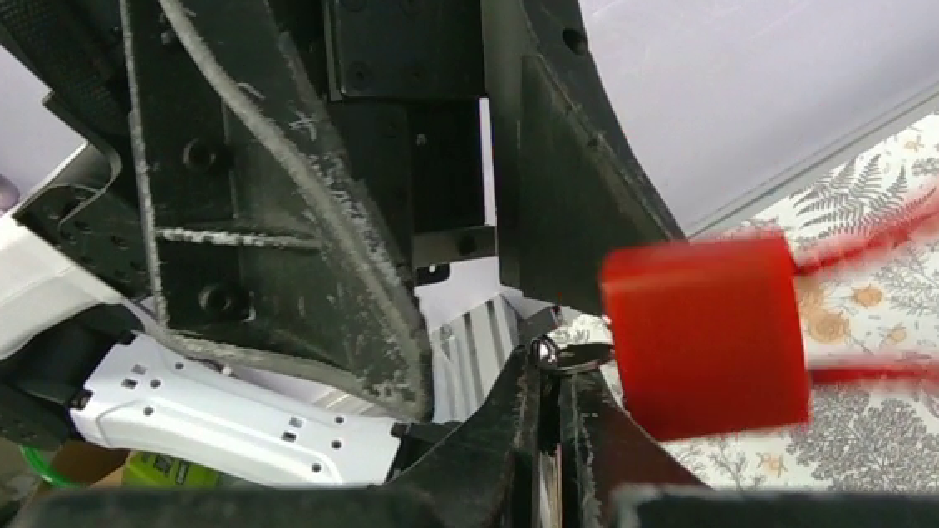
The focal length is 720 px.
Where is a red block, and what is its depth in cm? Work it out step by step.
Location: (697, 298)
Edge pixels: (693, 244), (717, 434)
Span in the image = sqrt((717 - 693)**2 + (434 - 244)**2) = 192 px
Real span ~ 3.4 cm
Distance from the camera = focal length * real span / span in the image = 720 * 3.4 / 192 = 12.8 cm
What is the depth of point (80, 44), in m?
0.207
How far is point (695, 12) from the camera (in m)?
0.648
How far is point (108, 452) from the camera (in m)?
0.866
